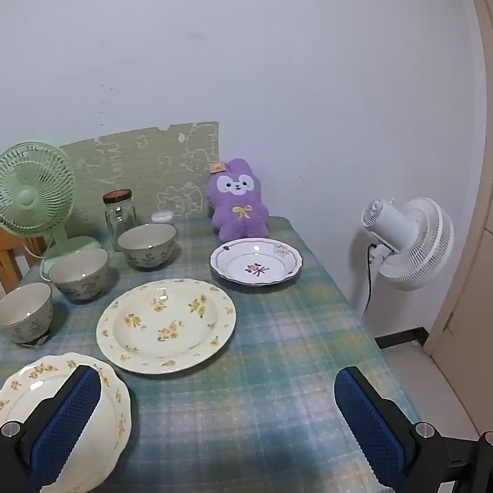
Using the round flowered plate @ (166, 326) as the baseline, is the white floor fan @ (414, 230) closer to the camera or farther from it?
Farther
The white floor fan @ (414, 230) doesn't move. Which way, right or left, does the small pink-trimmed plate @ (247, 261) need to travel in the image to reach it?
Right
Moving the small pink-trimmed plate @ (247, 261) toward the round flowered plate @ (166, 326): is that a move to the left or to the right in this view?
Left
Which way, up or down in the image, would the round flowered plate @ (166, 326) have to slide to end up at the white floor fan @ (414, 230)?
Up
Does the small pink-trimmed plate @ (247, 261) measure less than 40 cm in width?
Yep
